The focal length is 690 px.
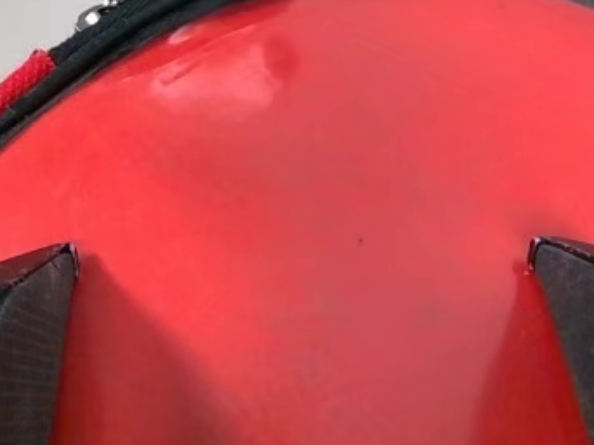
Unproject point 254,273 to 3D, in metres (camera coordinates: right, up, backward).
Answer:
(-0.006, -0.008, -0.102)

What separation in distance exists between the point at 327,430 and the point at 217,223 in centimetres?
3.4

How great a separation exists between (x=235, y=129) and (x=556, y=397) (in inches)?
2.43

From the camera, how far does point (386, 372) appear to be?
0.10 meters

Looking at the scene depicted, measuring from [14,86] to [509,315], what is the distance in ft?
0.28

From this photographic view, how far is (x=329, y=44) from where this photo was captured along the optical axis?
0.386ft

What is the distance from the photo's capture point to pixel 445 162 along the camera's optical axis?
11.3 centimetres

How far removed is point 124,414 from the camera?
92 mm

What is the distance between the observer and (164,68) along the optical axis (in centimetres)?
11.4

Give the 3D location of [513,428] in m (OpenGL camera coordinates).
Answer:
(0.029, -0.028, -0.096)

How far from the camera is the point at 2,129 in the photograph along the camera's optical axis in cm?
10.8

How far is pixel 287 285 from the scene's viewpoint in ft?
0.34

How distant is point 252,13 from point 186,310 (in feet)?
0.18

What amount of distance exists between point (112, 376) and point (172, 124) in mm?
41

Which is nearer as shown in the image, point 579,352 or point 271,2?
point 579,352

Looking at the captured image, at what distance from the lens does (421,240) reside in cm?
10.7

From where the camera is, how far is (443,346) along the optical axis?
0.10 m

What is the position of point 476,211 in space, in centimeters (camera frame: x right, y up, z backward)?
(2.8, 0.2, -11.0)
